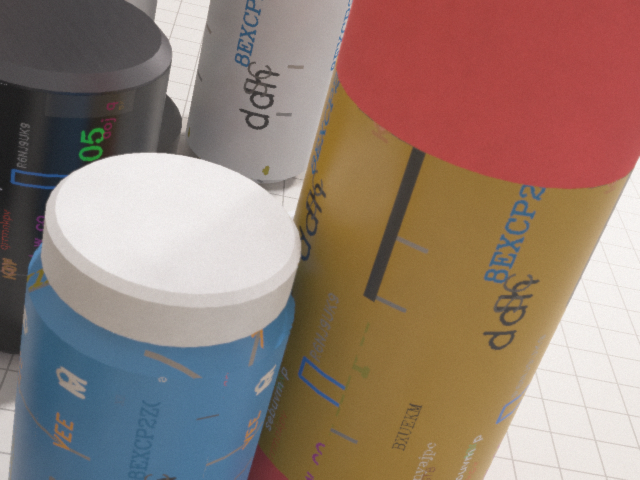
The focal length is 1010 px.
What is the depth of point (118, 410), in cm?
22.3
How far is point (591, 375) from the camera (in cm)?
41.7
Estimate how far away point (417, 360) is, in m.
0.24
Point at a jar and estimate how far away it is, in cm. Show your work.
Location: (152, 323)
Opposite edges: (24, 310), (288, 335)
Size in the image = √((288 − 24)² + (335 − 310)²) = 265 px
Real size ≈ 6.1 cm
Depth = focal length × real size / size in the image = 1010 × 6.1 / 265 = 23.2 cm
